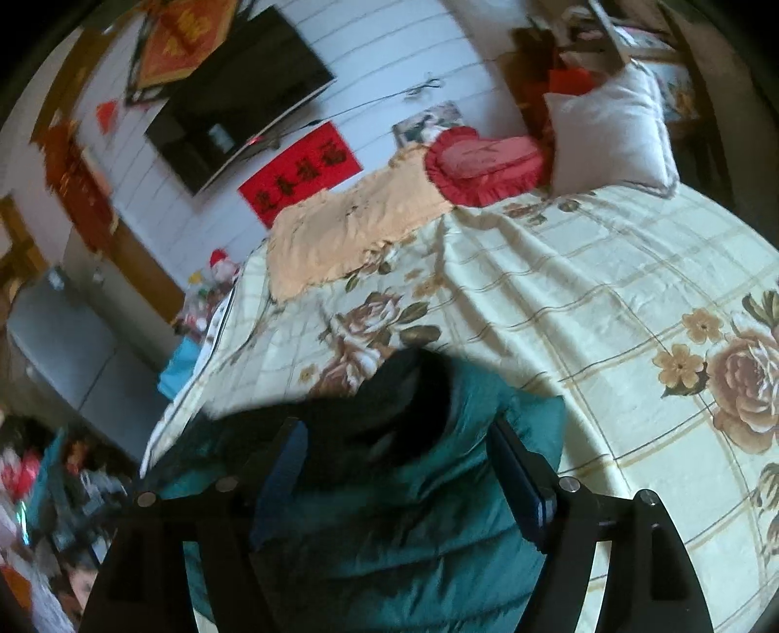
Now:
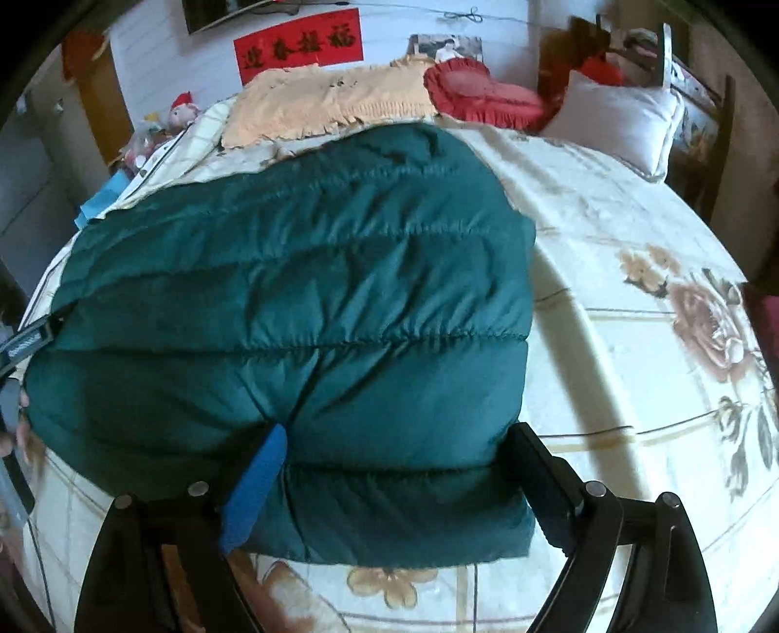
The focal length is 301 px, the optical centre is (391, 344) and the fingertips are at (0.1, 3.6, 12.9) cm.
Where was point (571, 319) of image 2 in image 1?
[605, 487]
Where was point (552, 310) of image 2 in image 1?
[588, 476]
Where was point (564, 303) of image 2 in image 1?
[599, 470]
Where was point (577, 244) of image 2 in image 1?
[615, 372]
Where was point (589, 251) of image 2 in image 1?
[627, 376]
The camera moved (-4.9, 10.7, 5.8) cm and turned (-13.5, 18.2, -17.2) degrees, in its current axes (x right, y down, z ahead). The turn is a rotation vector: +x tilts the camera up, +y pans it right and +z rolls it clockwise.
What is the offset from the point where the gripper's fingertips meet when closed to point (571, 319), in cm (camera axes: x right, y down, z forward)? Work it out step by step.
Same point in image 1: (605, 487)
Lens distortion: too large to triangulate
Depth ≈ 16.6 cm
Right of the camera ≈ 11.4 cm
Down from the camera ≈ -1.6 cm
Offset = (right, down, depth) − fingertips = (11.4, -1.6, 16.6) − (0.1, 3.6, 12.9) = (11.3, -5.2, 3.7) cm
Would the fingertips close on that exact spot? no
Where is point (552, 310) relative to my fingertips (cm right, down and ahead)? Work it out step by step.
Same point in image 1: (588, 476)
Lens distortion: too large to triangulate
Depth ≈ 17.7 cm
Right of the camera ≈ 10.6 cm
Down from the camera ≈ -2.2 cm
Offset = (right, down, depth) − fingertips = (10.6, -2.2, 17.7) − (0.1, 3.6, 12.9) = (10.5, -5.8, 4.8) cm
Would the fingertips close on that exact spot? no
